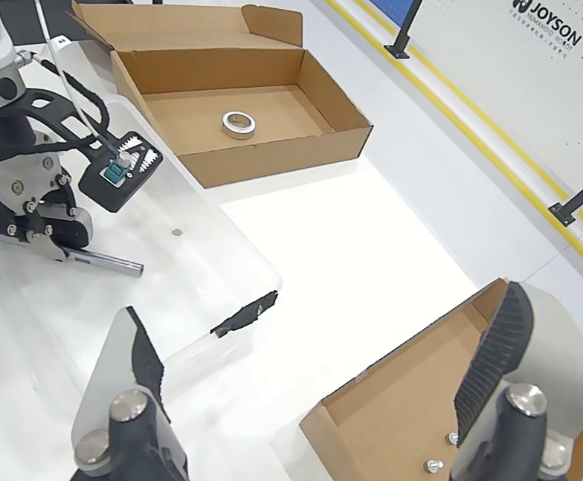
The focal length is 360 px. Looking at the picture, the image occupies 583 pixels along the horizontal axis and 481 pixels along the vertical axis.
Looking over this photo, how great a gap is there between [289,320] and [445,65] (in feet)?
6.847

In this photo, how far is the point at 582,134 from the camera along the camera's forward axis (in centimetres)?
155.3

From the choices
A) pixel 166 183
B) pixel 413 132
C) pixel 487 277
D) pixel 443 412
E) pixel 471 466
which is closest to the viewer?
pixel 471 466

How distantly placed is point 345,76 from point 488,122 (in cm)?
82.6

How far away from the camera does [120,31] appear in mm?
672

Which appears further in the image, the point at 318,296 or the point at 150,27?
the point at 150,27

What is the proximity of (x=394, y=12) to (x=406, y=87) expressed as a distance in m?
0.511

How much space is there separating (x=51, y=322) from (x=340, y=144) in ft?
1.439

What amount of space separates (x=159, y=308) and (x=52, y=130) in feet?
0.621

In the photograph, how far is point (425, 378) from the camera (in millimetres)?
400

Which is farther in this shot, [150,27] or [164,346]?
[150,27]

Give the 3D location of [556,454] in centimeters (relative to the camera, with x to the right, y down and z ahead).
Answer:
(5.7, 4.7, 6.7)

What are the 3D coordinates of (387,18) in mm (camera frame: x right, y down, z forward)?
(564, -1332, 2149)

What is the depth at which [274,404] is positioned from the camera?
35.1cm

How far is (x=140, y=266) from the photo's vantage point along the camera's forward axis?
1.324 ft

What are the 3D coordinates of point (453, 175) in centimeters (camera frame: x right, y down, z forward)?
(77.6, -30.7, 167.5)

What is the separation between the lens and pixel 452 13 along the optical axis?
1.863 metres

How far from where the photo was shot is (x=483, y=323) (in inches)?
18.21

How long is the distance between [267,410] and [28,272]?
0.278 meters

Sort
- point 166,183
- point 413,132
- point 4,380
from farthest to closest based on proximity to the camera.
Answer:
point 413,132 > point 166,183 > point 4,380

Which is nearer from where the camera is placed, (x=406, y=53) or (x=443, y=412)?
(x=443, y=412)

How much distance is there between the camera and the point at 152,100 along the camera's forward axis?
58.4 centimetres

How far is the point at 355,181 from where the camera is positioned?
0.588 metres
